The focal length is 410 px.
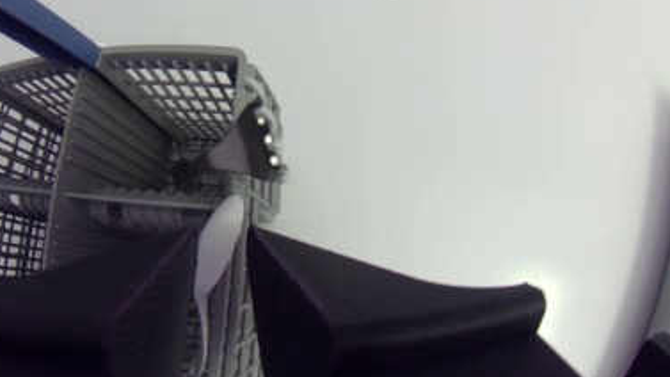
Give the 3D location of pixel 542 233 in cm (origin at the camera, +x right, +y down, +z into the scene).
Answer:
(14.1, 3.4, 24.4)

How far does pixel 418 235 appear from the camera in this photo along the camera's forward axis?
24.6cm

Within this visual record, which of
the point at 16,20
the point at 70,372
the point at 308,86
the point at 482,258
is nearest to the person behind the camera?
the point at 70,372

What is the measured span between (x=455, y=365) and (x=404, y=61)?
0.251m

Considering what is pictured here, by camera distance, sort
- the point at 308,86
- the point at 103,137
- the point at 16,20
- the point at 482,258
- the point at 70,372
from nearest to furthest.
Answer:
the point at 70,372, the point at 16,20, the point at 103,137, the point at 482,258, the point at 308,86

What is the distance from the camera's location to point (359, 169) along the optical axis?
0.254 metres

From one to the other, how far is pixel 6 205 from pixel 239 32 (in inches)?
7.84

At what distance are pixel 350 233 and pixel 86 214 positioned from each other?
0.493 ft

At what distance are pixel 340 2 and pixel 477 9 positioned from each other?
0.352ft

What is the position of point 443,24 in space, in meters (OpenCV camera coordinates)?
(0.085, -0.115, 0.273)

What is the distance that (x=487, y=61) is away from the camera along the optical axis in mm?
267

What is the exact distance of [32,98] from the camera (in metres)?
0.177

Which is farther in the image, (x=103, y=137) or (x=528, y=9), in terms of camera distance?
(x=528, y=9)

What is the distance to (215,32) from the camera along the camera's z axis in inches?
10.76

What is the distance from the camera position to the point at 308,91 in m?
0.264

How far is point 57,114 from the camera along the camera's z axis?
0.621 ft

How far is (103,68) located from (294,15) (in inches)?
6.35

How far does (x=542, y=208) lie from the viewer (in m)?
0.247

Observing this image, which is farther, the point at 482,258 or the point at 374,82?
the point at 374,82

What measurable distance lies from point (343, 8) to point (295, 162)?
0.397 feet

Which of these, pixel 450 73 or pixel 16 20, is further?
pixel 450 73

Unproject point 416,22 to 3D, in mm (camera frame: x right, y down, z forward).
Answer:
(64, -116, 274)

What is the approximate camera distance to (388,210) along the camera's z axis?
0.815 feet
